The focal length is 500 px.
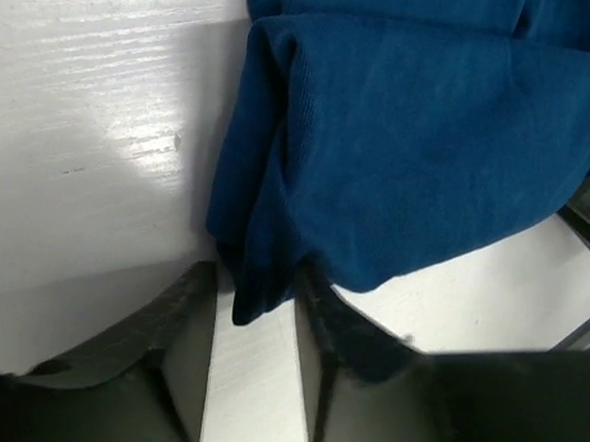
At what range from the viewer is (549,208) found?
233 millimetres

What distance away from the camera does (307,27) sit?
132 mm

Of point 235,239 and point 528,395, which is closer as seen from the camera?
point 528,395

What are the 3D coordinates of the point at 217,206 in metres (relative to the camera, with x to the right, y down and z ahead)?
(-0.022, -0.004, 0.140)

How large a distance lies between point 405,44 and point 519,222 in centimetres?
10.2

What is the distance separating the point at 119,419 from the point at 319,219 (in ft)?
0.341

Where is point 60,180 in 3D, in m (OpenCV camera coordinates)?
(-0.055, -0.009, 0.113)

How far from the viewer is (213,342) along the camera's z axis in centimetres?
16.2

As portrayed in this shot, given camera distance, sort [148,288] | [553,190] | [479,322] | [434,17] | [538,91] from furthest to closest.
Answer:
[479,322] → [553,190] → [538,91] → [434,17] → [148,288]

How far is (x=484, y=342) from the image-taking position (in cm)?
30.0

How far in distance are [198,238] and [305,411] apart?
0.057 metres

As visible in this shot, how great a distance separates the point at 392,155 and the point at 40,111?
111 millimetres

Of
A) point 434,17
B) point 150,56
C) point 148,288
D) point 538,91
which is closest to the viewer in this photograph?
point 150,56

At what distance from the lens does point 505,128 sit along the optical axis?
0.652ft

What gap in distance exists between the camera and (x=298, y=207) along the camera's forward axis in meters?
0.147

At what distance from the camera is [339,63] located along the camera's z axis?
0.142m

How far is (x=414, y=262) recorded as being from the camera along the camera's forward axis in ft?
0.618

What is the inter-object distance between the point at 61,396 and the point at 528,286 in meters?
0.314

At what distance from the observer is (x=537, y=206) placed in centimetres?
22.2

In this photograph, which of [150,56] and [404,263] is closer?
[150,56]

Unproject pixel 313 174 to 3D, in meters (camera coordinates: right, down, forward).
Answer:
(0.005, -0.014, 0.149)

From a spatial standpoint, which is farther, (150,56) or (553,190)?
(553,190)

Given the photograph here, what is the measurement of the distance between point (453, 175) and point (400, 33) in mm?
58
